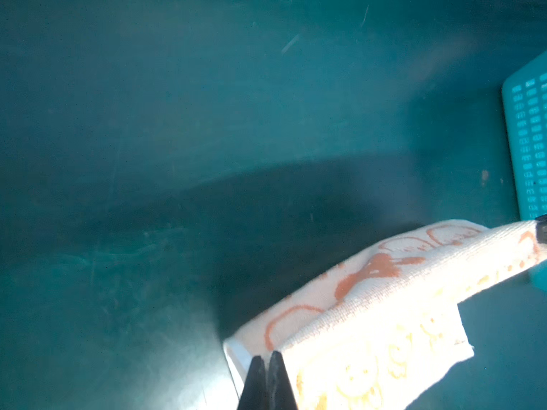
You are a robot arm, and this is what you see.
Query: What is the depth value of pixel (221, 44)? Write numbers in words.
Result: eighteen centimetres
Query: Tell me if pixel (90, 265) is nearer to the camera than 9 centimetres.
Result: no
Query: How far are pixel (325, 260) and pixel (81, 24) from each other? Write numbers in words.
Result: twenty-three centimetres
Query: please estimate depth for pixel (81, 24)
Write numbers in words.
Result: fifteen centimetres
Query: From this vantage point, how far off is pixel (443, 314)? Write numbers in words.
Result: twenty-six centimetres
